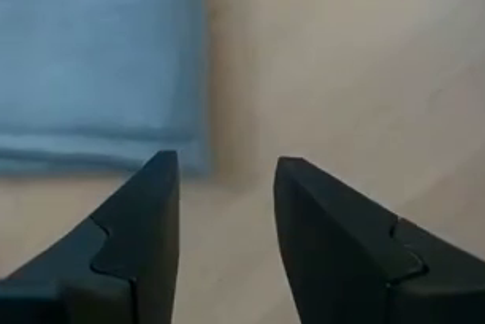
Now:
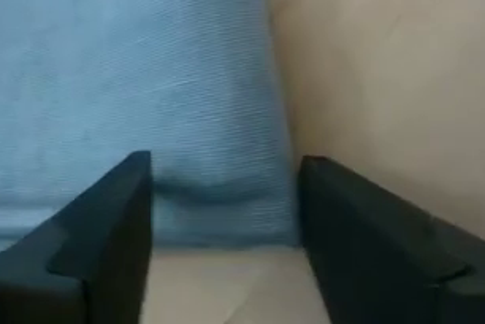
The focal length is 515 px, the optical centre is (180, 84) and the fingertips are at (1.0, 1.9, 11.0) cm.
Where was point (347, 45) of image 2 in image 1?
[253, 46]
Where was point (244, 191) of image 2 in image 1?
[172, 133]
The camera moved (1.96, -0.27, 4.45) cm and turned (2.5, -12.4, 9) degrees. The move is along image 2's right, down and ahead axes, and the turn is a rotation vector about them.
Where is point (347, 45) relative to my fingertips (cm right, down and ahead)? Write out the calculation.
Match in image 1: (253, 46)
Lens distortion: small, but the point shifts too little to triangulate reliably
Depth by eye ≈ 10.4 cm
Right of the camera = (x - centre x) * depth / focal length = (347 - 180) * 10.4 / 515 = 3.4 cm
Down from the camera = (y - centre y) * depth / focal length = (45 - 84) * 10.4 / 515 = -0.8 cm
From the fingertips = (right, down, depth) - fingertips = (3.4, -0.8, 10.4) - (1.0, 1.9, 11.0) = (2.4, -2.7, -0.6) cm
Would the fingertips close on that exact spot? no
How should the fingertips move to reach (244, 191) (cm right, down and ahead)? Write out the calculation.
Match in image 1: (172, 133)
Lens distortion: small
With the camera's turn undone = (172, 133) rotated by (-2.5, 12.4, -9) degrees = (295, 149)
Shift in x = 295 - 244 = 51 px
Pixels from centre = 295 - 180 = 115 px
Depth = (focal length * move right - pixels from centre * move ahead) / shift = (515 * 1.96 - 115 * 4.45) / 51 = (1009.4 - 511.75) / 51 = 497.65 / 51 = 9.8 cm
Right of the camera = (x - centre x) * depth / focal length = (244 - 180) * 9.8 / 515 = 1.2 cm
Down from the camera = (y - centre y) * depth / focal length = (191 - 84) * 9.8 / 515 = 2.0 cm
From the fingertips = (right, down, depth) - fingertips = (1.2, 2.0, 9.8) - (1.0, 1.9, 11.0) = (0.2, 0.1, -1.2) cm
Would the fingertips close on that exact spot? yes
